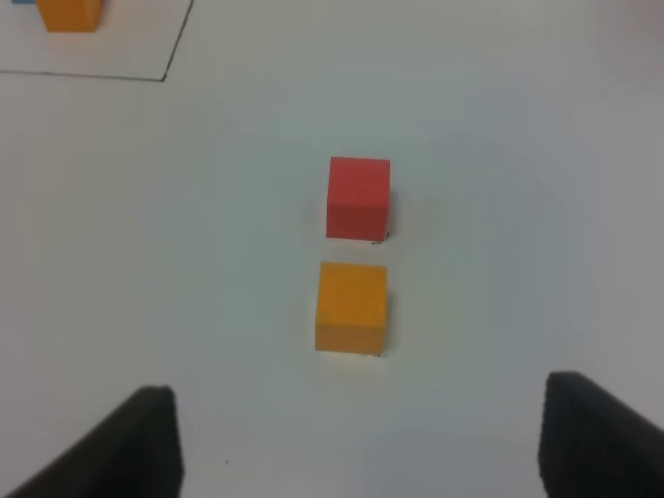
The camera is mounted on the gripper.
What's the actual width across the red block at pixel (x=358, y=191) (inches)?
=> 1.6 inches.
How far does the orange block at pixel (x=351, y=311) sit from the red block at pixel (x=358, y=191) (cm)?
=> 8.9 centimeters.
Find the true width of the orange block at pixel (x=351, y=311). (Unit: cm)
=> 4.0 centimeters.
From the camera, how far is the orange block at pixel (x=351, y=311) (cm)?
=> 36.4 centimeters.
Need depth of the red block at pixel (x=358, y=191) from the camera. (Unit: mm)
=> 413 millimeters.
